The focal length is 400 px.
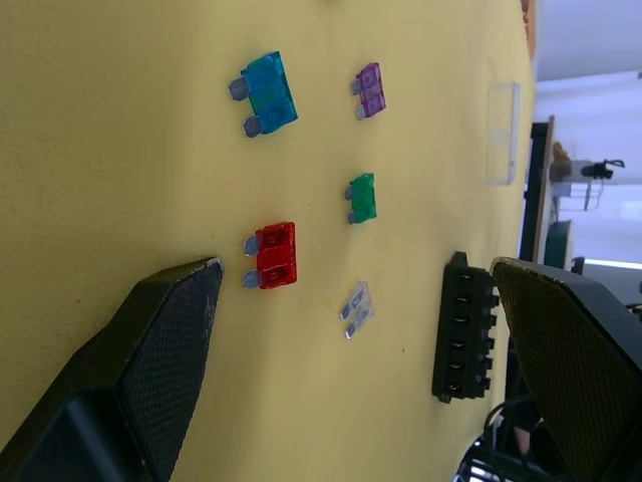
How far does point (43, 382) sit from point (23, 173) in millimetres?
36

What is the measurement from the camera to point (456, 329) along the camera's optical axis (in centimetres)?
27.4

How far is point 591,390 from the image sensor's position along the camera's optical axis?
64mm

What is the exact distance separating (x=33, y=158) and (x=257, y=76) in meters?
0.06

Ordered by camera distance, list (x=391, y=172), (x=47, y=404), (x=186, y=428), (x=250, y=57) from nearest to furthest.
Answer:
(x=47, y=404) → (x=186, y=428) → (x=250, y=57) → (x=391, y=172)

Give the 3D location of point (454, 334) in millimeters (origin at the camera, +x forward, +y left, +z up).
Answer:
(274, -92, -64)

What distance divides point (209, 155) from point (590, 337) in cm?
8.6

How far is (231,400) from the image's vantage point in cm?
10.5

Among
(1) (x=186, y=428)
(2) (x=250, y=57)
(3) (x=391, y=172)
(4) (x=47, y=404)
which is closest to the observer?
(4) (x=47, y=404)

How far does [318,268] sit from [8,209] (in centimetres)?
9.2

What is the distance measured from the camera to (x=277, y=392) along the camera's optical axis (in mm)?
122

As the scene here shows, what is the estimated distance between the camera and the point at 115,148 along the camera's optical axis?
3.00 inches

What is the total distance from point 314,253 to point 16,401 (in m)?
0.09

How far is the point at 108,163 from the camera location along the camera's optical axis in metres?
0.07

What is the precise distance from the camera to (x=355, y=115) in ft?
0.50

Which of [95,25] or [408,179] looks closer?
[95,25]

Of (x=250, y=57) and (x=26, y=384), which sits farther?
(x=250, y=57)

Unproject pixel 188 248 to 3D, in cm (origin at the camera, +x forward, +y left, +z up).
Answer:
(9.2, 3.1, -0.1)

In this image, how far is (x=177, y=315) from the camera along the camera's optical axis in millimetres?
73

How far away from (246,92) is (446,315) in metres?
0.22

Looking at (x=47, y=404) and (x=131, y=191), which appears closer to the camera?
(x=47, y=404)

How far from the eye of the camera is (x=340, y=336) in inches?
6.09

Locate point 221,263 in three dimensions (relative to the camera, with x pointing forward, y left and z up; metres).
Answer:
(0.097, 0.025, -0.005)
